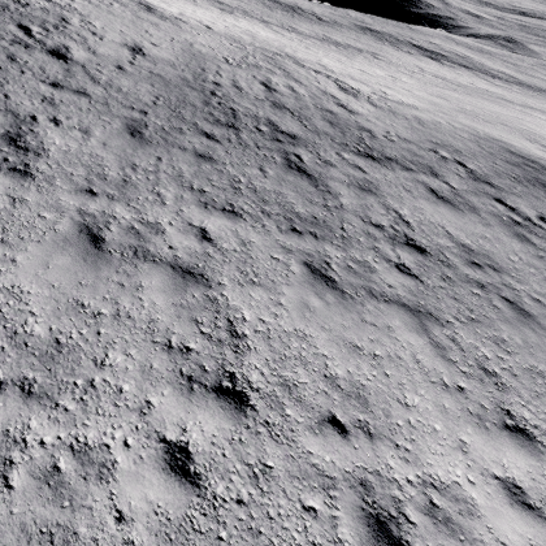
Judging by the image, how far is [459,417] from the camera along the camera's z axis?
6.24 metres

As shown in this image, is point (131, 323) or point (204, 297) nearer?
point (131, 323)

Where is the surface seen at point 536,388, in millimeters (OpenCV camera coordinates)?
(4099, 1767, 7189)

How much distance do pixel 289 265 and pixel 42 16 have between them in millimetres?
13879

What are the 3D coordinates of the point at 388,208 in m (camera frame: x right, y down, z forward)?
(2.75, -1.61, 10.35)

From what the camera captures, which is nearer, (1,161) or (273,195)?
(1,161)

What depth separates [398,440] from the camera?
565cm

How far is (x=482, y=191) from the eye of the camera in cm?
1275

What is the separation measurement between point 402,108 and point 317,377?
50.0 feet

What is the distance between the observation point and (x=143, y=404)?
16.0 ft

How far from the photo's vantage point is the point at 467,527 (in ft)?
16.6

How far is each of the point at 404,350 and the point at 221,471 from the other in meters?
3.60

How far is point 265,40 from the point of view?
23.4 m

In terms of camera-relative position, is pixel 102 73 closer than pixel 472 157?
Yes

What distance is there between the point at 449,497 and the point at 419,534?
0.69 metres

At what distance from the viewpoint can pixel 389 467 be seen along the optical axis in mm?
5310

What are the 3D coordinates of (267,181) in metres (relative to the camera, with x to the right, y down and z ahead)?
(-0.17, -2.19, 9.70)

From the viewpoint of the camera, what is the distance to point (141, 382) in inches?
199

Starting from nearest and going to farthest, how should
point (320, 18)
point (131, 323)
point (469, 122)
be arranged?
point (131, 323) < point (469, 122) < point (320, 18)

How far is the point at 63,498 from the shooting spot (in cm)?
393

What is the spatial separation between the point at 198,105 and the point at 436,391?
9.62 meters

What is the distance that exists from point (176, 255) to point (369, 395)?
3.67 metres

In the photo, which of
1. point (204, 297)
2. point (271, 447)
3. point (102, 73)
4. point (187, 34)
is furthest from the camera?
point (187, 34)
